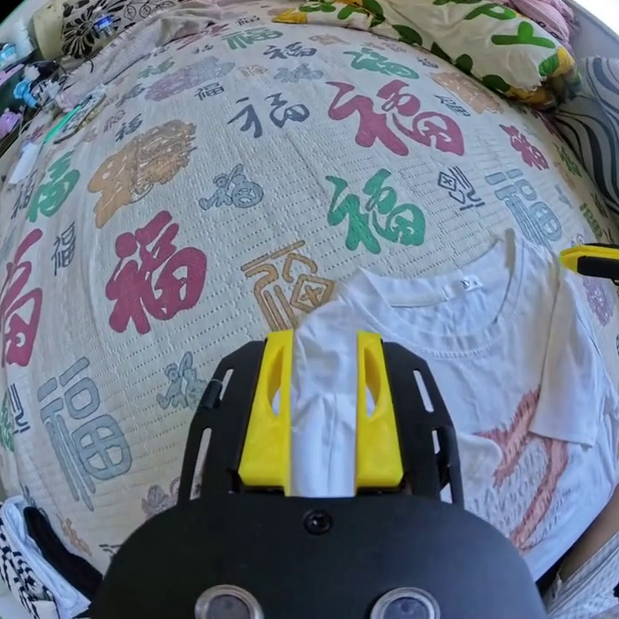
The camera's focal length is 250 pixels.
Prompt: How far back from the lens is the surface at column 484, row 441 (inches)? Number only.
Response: 8.1

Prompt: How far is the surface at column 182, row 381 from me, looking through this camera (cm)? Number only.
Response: 22.6

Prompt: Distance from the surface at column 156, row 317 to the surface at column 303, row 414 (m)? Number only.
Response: 0.186

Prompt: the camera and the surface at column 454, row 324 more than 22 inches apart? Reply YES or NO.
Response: NO

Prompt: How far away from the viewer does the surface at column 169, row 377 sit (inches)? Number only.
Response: 8.9

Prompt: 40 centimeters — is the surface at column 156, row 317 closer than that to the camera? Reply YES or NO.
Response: YES

